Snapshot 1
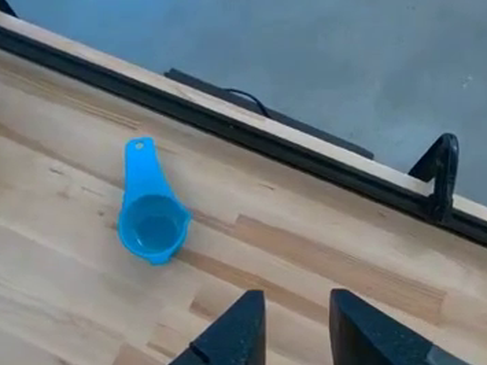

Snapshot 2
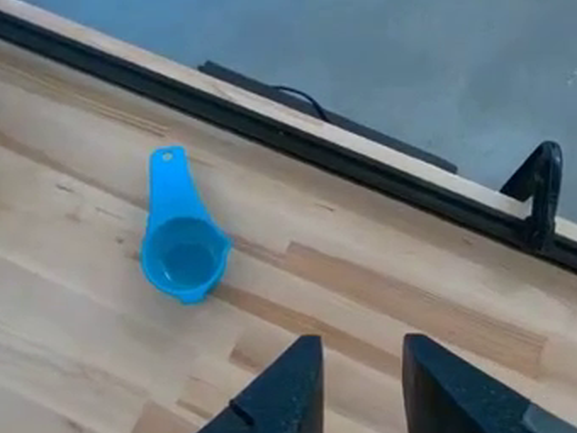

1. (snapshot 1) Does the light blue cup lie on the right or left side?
left
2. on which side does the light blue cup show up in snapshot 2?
left
